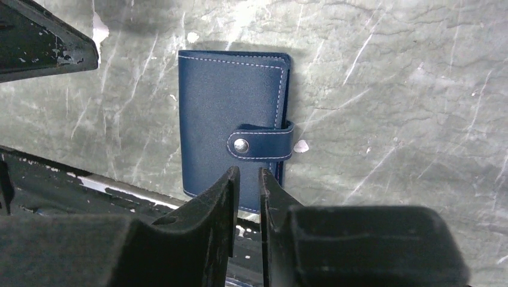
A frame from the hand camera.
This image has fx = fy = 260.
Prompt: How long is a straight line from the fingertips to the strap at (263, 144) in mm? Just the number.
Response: 24

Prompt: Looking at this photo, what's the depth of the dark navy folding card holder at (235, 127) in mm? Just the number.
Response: 170

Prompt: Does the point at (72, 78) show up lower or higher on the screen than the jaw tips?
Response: higher

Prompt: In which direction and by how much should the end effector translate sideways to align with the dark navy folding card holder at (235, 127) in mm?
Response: 9 to the left

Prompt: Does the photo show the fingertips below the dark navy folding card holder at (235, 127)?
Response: yes

